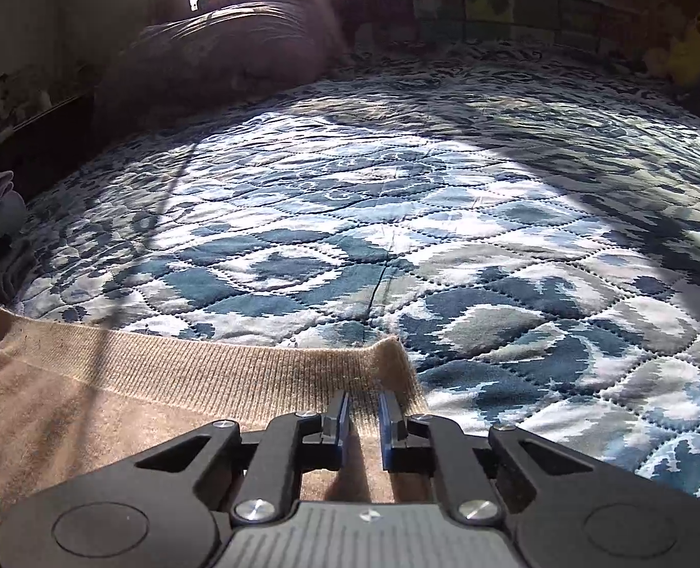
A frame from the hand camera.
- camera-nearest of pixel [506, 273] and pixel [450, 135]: Pixel [506, 273]
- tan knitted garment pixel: [116, 403]
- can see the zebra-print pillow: No
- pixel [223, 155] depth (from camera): 49 centimeters
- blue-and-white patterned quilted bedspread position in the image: [397, 231]
